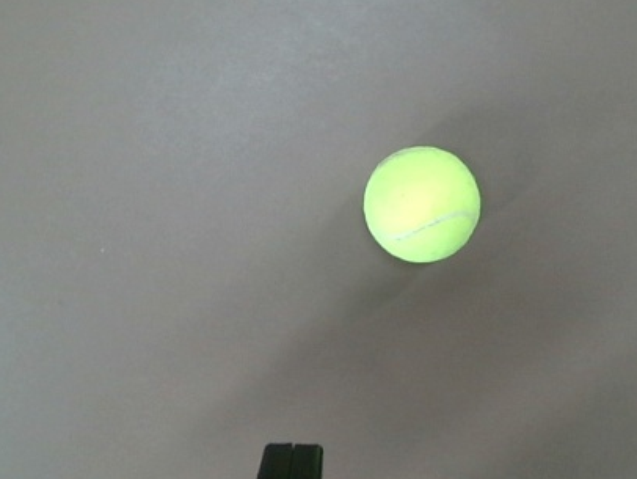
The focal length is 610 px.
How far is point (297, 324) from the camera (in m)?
0.394
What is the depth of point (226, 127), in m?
0.371
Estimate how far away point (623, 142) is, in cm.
36.9
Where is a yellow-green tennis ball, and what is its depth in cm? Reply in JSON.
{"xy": [421, 198], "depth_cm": 32.6}
